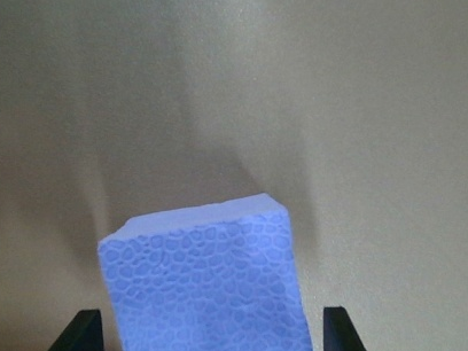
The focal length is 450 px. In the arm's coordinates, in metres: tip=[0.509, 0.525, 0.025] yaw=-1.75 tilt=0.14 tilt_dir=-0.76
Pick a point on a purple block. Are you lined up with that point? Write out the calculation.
Purple block: pixel (209, 324)
Spot straight below the gripper: (213, 319)
Error right in the picture: about -0.002 m
Error up in the picture: about 0.010 m
Picture right, in the arm's axes = (cos(yaw), sin(yaw)) = (cos(-1.75), sin(-1.75)) = (-0.178, -0.984)
Picture up, in the arm's axes = (-sin(yaw), cos(yaw)) = (0.984, -0.178)
Move = error right * picture right + error up * picture up = -0.002 * (-0.178, -0.984) + 0.010 * (0.984, -0.178) = (0.010, 0.000) m
New position = tip + move = (0.509, 0.525) + (0.010, 0.000) = (0.519, 0.525) m
Distance to move = sqrt(0.010^2 + 0.000^2) = 0.010 m
Lined up (within 0.02 m)? 0.010 < 0.02, so yes
